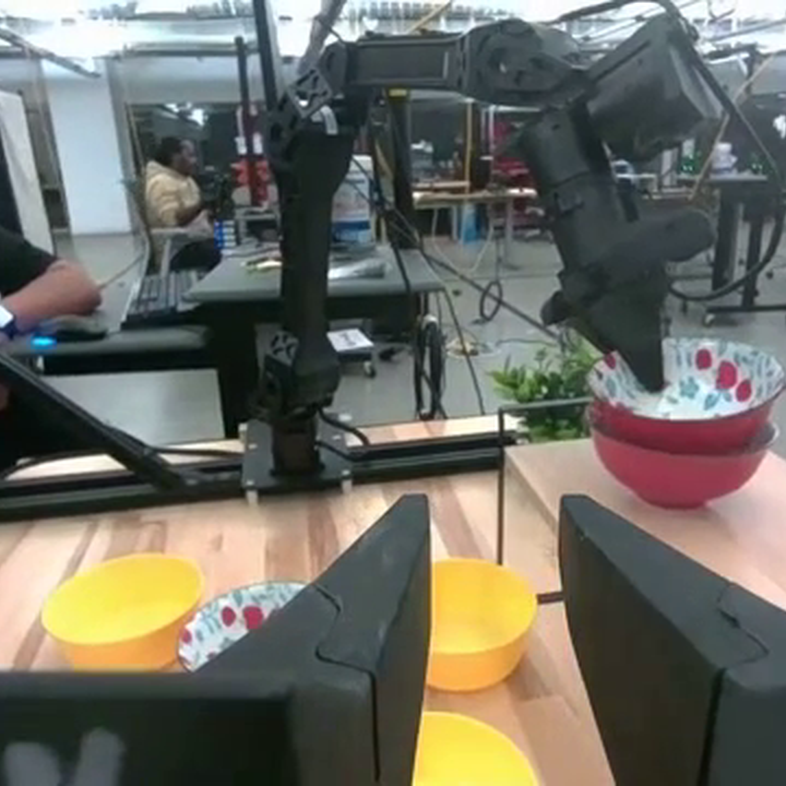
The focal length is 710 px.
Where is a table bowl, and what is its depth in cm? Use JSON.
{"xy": [677, 481], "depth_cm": 42.1}
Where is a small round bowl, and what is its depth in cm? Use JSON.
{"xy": [236, 610], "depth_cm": 54.0}
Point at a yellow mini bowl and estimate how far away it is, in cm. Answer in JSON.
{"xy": [483, 597], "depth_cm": 57.7}
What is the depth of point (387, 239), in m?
1.624
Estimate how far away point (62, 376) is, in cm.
122.8
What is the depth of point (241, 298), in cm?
120.9
